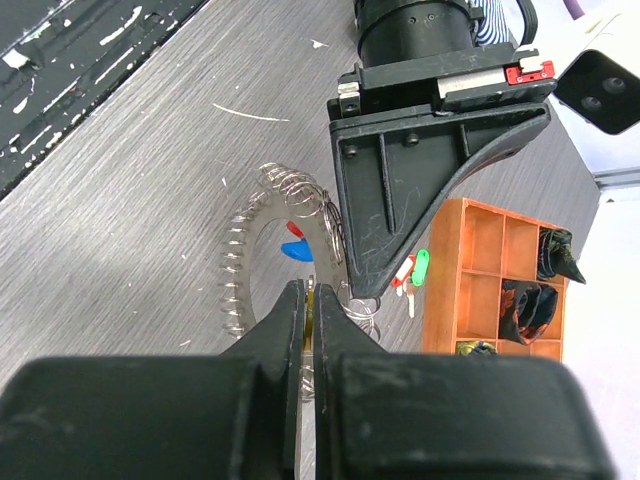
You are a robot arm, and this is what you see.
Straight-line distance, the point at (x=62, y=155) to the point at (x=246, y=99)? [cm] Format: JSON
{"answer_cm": 16.9}

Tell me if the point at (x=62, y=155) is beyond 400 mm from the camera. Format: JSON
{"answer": false}

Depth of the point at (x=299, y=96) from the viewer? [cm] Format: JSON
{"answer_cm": 41.5}

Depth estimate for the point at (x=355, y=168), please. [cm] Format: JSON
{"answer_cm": 19.2}

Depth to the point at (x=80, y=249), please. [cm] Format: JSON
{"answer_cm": 30.8}

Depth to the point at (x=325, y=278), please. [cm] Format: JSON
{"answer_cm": 21.0}

